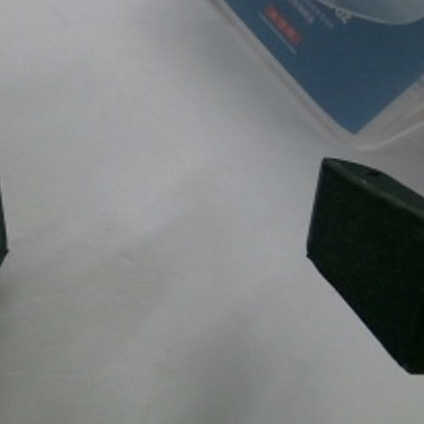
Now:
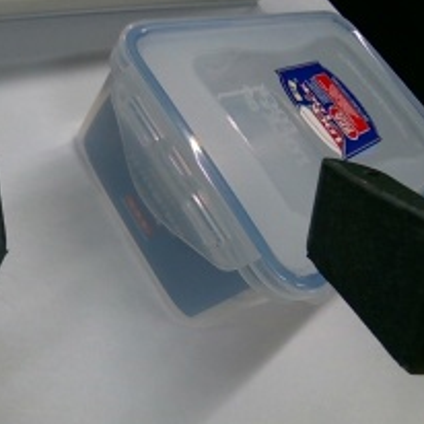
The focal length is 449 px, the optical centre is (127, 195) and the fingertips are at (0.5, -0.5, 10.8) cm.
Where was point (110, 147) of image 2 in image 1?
out of view
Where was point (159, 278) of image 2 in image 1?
[312, 95]
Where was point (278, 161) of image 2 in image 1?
out of view
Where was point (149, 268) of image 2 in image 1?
[297, 89]
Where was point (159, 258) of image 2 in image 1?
[312, 67]
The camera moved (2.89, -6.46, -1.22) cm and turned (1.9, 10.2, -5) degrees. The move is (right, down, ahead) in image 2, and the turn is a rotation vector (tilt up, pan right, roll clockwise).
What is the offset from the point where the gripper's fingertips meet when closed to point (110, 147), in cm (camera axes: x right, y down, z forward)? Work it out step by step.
Same point in image 1: out of view, so can't triangulate
Depth ~ 19.7 cm
Right of the camera = (x - centre x) * depth / focal length = (110 - 127) * 19.7 / 449 = -0.7 cm
Down from the camera = (y - centre y) * depth / focal length = (147 - 195) * 19.7 / 449 = -2.1 cm
Offset = (right, down, depth) - fingertips = (-0.7, -2.1, 19.7) - (0.5, -0.5, 10.8) = (-1.2, -1.6, 8.9) cm
Between the fingers? no
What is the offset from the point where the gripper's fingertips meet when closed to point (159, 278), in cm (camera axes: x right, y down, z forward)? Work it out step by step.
Same point in image 1: (312, 95)
Lens distortion: small
Without the rotation = (312, 95) rotated by (-1.9, -10.2, 5) degrees = (230, 128)
Disparity in y = 128 - 278 = -150 px
Pixels from centre = 128 - 195 = -67 px
Depth = (focal length * move down - pixels from centre * move ahead) / disparity = (449 * (-6.46) - (-67) * (-1.22)) / (-150) = (-2900.54 - 81.74) / (-150) = -2982.28 / (-150) = 19.9 cm
Right of the camera = (x - centre x) * depth / focal length = (159 - 127) * 19.9 / 449 = 1.4 cm
Down from the camera = (y - centre y) * depth / focal length = (278 - 195) * 19.9 / 449 = 3.7 cm
Offset = (right, down, depth) - fingertips = (1.4, 3.7, 19.9) - (0.5, -0.5, 10.8) = (0.9, 4.2, 9.1) cm
Between the fingers? no
